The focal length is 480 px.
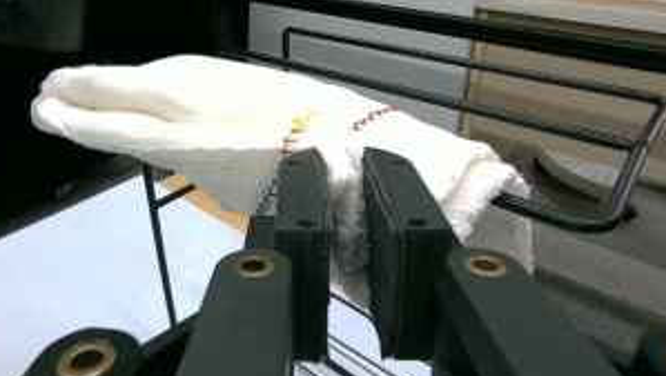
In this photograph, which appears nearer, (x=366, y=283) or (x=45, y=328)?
(x=366, y=283)

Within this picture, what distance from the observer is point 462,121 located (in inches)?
56.59

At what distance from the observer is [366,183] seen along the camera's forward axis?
0.096 meters

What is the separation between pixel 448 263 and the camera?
0.239 ft

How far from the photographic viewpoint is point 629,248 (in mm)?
1494

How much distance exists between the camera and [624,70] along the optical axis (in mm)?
1158

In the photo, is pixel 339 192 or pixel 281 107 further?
pixel 281 107

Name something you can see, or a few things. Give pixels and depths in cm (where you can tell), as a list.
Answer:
- folded white towel (208,125): 12.6 cm
- black wire rack (497,67)

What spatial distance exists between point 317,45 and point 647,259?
118.6cm

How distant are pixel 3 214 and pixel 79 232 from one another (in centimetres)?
122.1

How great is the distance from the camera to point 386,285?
8.5 cm

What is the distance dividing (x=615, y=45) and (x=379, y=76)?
2.536ft

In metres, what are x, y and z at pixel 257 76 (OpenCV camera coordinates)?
(-0.022, -0.032, 0.137)

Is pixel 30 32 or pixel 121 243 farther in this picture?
pixel 121 243

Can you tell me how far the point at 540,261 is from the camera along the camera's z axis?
4.739ft

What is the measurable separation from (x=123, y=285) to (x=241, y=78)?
39.3 centimetres

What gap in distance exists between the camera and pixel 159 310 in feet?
1.436

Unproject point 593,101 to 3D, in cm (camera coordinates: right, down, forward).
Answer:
(64.4, -21.8, 123.1)
